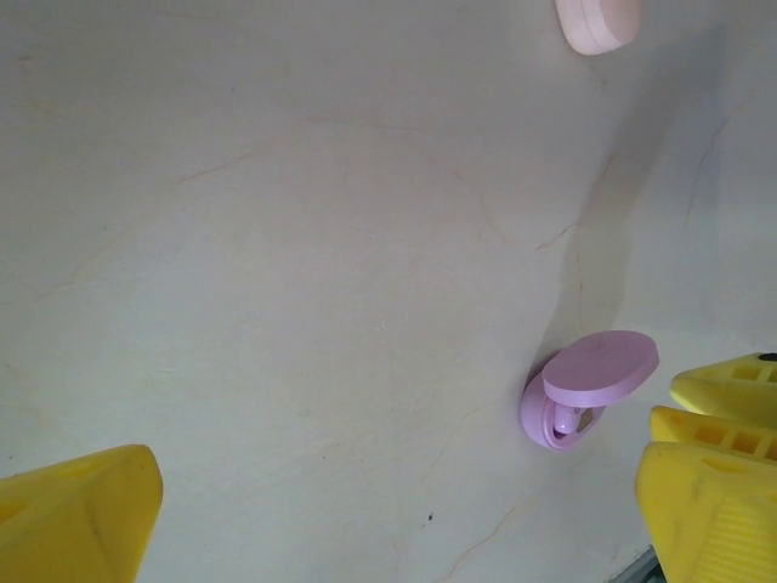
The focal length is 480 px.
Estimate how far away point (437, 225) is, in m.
0.20
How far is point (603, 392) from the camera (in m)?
0.20
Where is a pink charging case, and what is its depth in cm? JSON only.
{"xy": [597, 371], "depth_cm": 21.2}
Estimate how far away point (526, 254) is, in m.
0.23
